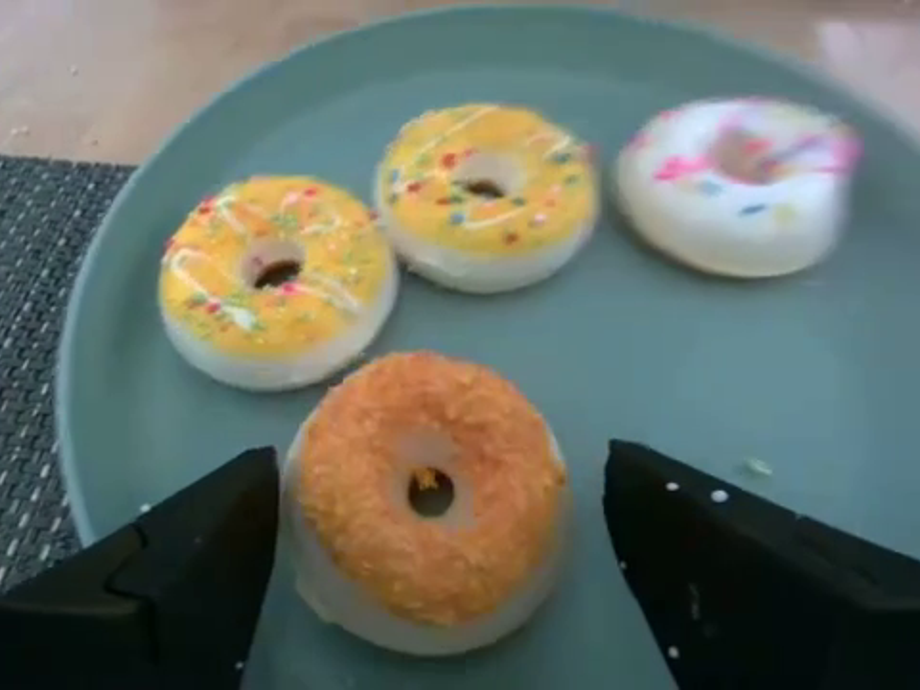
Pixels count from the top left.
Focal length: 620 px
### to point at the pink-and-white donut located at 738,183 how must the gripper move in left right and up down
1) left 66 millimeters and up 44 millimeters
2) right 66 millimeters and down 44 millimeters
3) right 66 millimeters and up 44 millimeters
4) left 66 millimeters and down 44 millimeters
3

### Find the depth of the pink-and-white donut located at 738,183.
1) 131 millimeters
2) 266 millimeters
1

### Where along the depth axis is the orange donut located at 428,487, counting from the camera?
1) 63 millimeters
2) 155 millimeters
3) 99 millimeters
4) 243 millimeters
3

